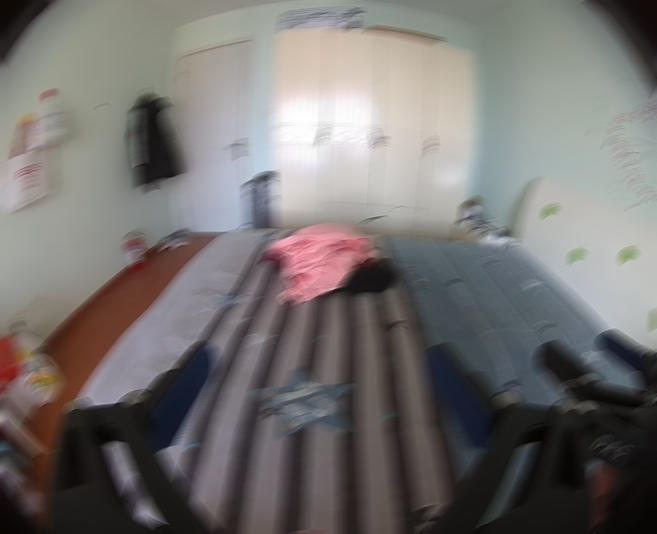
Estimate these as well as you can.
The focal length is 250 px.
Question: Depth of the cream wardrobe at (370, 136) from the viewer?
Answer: 170cm

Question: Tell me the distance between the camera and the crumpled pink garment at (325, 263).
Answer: 88cm

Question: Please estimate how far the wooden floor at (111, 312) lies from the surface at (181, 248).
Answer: 109cm

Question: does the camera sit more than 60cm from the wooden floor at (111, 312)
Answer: Yes

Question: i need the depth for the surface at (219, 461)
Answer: 36cm

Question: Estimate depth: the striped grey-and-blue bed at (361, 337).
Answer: 70cm

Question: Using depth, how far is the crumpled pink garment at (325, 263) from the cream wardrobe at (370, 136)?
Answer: 133cm

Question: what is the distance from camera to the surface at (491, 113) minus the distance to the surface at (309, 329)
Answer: 96cm

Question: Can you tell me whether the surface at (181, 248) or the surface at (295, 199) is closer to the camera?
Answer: The surface at (295, 199)

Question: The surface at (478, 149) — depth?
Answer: 204cm

